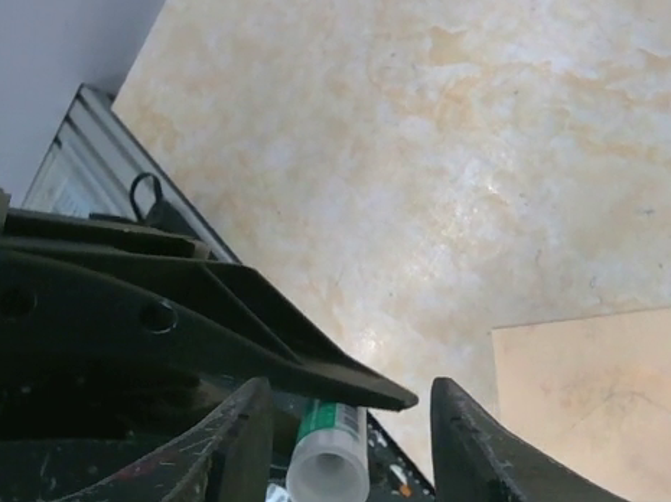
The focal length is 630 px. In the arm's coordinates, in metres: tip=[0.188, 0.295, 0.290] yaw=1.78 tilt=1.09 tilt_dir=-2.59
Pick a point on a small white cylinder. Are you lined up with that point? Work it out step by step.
Small white cylinder: at (328, 470)
Going straight down, the gripper lands at: (602, 383)
Error right in the image: about -0.006 m
Error up in the image: about -0.019 m
Image right, in the arm's axes = (cos(yaw), sin(yaw)) = (cos(1.78), sin(1.78)) = (-0.208, 0.978)
Image up, in the arm's axes = (-sin(yaw), cos(yaw)) = (-0.978, -0.208)
Move = error right * image right + error up * image up = -0.006 * (-0.208, 0.978) + (-0.019) * (-0.978, -0.208) = (0.020, -0.002) m
Target = tip + move = (0.188, 0.295) + (0.020, -0.002) = (0.208, 0.293) m
Length of the move = sqrt(0.020^2 + (-0.002)^2) = 0.02010 m
Lined up (within 0.02 m)? 0.02010 >= 0.02, so no
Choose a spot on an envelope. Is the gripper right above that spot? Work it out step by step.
Envelope: at (641, 394)
Going straight down, the gripper lands at: (602, 383)
Error right in the image: about 0.022 m
Error up in the image: about -0.006 m
Image right, in the arm's axes = (cos(yaw), sin(yaw)) = (cos(1.78), sin(1.78)) = (-0.208, 0.978)
Image up, in the arm's axes = (-sin(yaw), cos(yaw)) = (-0.978, -0.208)
Move = error right * image right + error up * image up = 0.022 * (-0.208, 0.978) + (-0.006) * (-0.978, -0.208) = (0.001, 0.023) m
Target = tip + move = (0.188, 0.295) + (0.001, 0.023) = (0.189, 0.318) m
Length of the move = sqrt(0.001^2 + 0.023^2) = 0.023 m
Lined up (within 0.02 m)? 0.023 >= 0.02, so no
